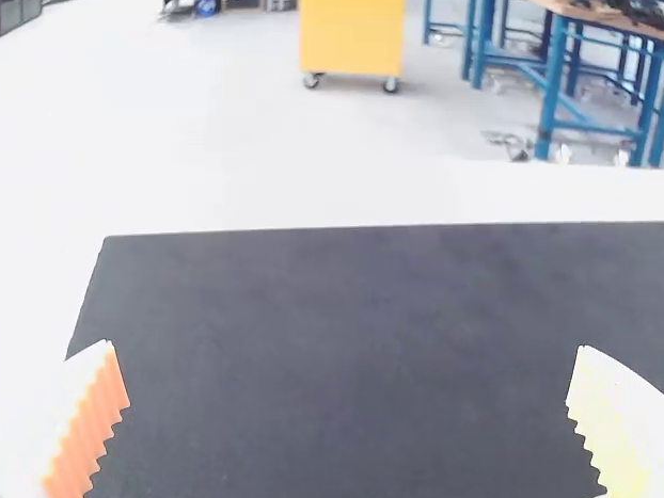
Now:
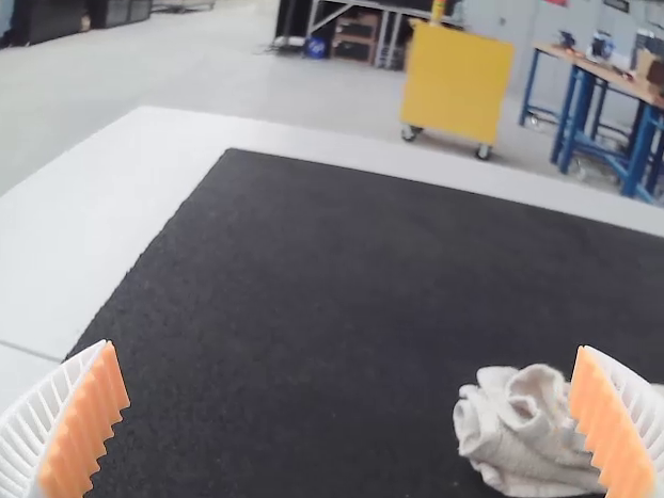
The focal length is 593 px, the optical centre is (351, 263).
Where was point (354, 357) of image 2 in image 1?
out of view
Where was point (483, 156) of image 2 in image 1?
[390, 89]
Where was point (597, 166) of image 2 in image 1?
[511, 76]
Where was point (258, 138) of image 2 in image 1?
[137, 205]
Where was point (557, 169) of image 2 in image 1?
[470, 85]
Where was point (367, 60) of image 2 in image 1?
[259, 5]
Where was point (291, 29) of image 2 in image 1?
out of view
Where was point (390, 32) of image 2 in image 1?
out of view
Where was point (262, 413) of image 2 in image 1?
out of view
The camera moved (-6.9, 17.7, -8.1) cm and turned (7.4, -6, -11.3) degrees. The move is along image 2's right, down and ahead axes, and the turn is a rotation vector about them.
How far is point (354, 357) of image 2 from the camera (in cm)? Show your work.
Match in image 1: out of view, so can't triangulate
Estimated depth ≈ 46.1 cm
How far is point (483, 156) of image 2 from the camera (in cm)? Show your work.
Match in image 1: (390, 89)
Lens distortion: too large to triangulate
Estimated depth ≈ 411.4 cm
